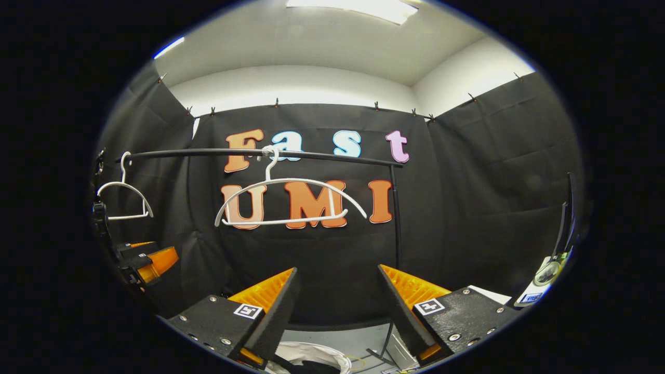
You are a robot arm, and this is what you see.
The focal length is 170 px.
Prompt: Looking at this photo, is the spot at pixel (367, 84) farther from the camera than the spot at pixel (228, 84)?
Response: Yes.

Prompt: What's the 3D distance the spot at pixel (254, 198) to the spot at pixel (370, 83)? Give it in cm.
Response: ~192.3 centimetres.

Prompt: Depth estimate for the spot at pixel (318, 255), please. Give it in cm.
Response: ~95.4 centimetres.

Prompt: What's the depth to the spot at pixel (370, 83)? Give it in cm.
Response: ~160.0 centimetres.

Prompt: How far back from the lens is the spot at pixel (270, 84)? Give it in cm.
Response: ~130.2 centimetres.

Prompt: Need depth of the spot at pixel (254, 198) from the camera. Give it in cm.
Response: ~97.2 centimetres.

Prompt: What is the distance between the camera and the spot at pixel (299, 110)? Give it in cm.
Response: ~107.8 centimetres.

